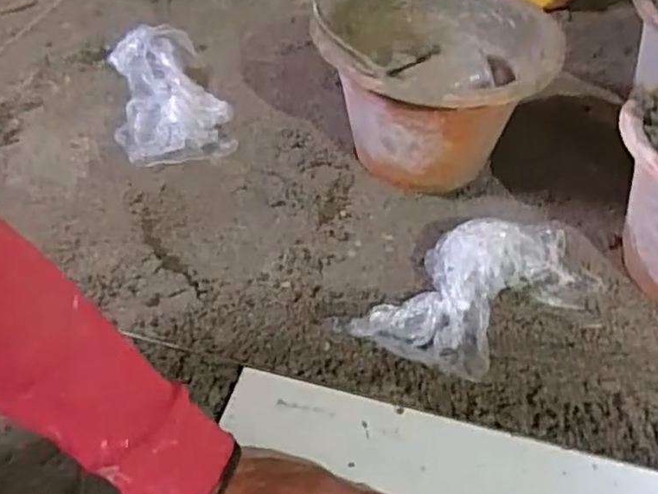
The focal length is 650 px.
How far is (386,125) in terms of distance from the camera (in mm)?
648

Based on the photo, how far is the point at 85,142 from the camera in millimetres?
788

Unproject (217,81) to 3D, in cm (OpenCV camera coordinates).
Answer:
(-14.7, -22.1, 86.6)

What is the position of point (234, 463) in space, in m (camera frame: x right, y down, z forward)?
(-0.061, 0.141, 0.449)

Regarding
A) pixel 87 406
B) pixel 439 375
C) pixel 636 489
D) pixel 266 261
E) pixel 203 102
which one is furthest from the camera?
pixel 203 102

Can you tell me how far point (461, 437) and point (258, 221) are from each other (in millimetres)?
320

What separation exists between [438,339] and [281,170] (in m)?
0.274

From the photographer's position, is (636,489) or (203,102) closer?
(636,489)

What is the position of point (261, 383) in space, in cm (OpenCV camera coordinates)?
(-5.2, 10.7, 53.2)

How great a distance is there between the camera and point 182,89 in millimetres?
818

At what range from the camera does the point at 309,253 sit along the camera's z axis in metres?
0.666

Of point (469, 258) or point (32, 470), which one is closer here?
point (32, 470)

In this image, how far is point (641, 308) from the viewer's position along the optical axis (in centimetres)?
62.0

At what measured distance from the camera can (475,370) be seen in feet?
1.811

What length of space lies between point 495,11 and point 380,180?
0.243 m

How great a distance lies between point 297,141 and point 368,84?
8.67 inches

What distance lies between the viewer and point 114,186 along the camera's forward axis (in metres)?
0.733

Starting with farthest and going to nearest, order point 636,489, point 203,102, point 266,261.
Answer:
point 203,102 → point 266,261 → point 636,489

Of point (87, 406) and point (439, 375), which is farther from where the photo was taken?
point (439, 375)

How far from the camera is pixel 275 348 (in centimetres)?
57.2

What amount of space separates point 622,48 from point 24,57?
2.790ft

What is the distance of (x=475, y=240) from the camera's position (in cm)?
60.6

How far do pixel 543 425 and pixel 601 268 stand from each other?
20.3cm
